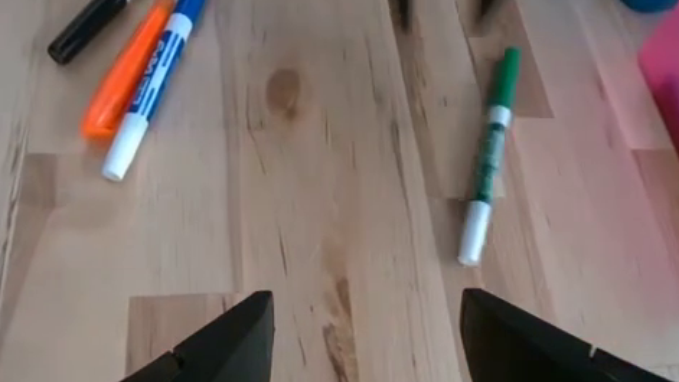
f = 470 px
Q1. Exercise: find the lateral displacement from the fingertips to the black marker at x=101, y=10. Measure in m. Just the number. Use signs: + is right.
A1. -0.118

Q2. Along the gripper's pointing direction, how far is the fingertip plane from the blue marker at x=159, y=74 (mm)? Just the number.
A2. 126

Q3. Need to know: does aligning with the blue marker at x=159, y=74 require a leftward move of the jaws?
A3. Yes.

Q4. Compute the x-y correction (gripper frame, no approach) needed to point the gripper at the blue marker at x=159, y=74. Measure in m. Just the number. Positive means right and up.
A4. (-0.088, 0.046)

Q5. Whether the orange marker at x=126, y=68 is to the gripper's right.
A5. No.

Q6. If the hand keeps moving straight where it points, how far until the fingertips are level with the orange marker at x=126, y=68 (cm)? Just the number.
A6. 12.4

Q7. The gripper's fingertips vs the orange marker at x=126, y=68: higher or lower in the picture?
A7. Lower.

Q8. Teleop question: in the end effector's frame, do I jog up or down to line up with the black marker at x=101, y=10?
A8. up

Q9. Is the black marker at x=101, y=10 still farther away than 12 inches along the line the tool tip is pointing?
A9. No.

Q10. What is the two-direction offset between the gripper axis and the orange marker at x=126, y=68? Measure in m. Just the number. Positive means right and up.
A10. (-0.102, 0.049)

